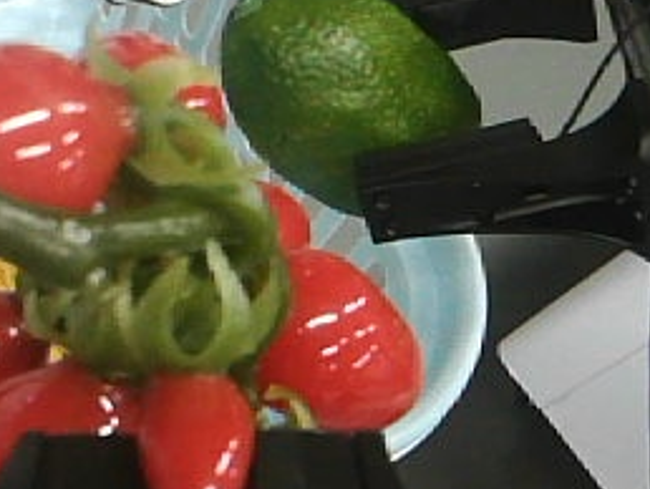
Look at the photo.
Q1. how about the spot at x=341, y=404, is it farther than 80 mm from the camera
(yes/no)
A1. Yes

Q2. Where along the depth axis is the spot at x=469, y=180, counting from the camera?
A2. ~303 mm

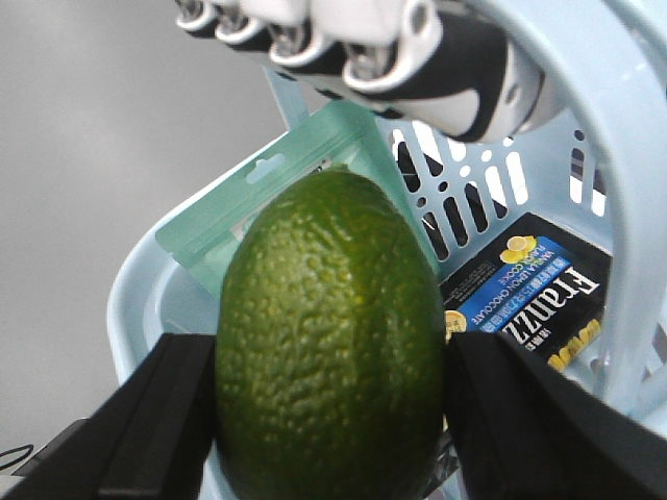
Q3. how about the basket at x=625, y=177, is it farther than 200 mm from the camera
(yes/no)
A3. No

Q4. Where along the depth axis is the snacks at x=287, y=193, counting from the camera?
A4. ~133 mm

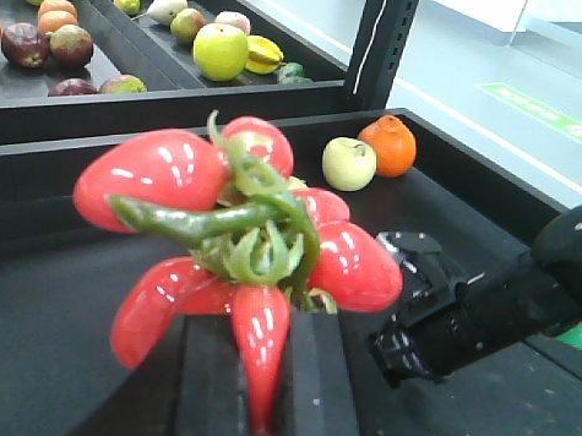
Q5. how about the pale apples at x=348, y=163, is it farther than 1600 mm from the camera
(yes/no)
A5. No

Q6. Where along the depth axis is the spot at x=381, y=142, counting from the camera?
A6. ~929 mm

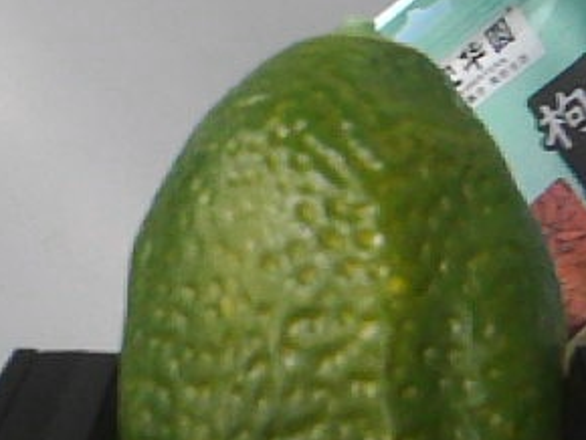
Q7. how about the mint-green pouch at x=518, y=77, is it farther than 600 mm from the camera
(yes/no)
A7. No

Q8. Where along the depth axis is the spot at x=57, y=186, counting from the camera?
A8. ~1279 mm

